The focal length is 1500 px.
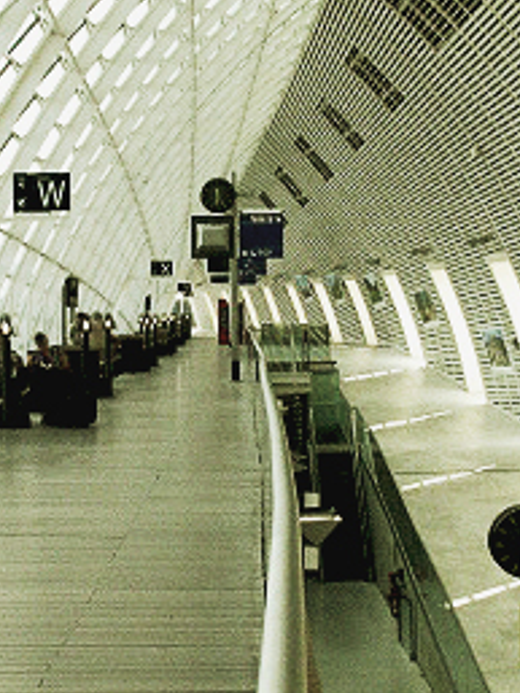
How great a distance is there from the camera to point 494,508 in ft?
121

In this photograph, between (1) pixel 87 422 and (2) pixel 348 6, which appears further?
(2) pixel 348 6

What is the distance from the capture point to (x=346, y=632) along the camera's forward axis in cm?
3064

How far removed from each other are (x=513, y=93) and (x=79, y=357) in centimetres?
1207

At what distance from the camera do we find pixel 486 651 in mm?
27629

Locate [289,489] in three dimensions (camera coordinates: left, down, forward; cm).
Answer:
(-16, 78, 818)

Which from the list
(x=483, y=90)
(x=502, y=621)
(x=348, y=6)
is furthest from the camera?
(x=348, y=6)

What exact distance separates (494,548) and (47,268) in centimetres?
3443

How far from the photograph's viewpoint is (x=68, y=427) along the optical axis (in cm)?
2431

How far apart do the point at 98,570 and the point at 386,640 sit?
19.2m

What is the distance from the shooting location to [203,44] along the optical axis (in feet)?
149

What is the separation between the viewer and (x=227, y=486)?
52.7ft

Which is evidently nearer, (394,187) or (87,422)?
(87,422)

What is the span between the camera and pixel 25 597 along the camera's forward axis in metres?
10.4

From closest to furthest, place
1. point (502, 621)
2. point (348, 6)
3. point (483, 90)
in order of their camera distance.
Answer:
point (502, 621)
point (483, 90)
point (348, 6)

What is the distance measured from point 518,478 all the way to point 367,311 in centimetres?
3809

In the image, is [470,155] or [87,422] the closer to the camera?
[87,422]

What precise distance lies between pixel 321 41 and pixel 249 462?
120 feet

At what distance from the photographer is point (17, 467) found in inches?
728

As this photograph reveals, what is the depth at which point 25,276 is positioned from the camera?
47.9 m

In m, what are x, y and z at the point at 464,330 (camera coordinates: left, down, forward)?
(-7.13, -0.57, 52.49)

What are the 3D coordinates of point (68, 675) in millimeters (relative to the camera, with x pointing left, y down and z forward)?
(1043, 1791, 8187)

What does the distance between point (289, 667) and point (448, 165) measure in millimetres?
39278
